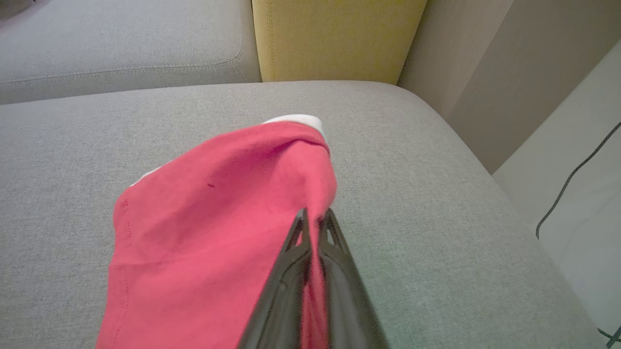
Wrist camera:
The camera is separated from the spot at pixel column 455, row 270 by 8.8 inches.
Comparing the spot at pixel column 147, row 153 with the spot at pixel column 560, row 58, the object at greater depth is the spot at pixel column 560, row 58.
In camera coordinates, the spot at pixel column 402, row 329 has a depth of 7.4 inches.
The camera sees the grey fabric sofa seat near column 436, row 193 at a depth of 11.1 inches.
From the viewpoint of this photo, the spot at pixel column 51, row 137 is 11.7 inches away.
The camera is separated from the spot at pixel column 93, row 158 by 10.8 inches.
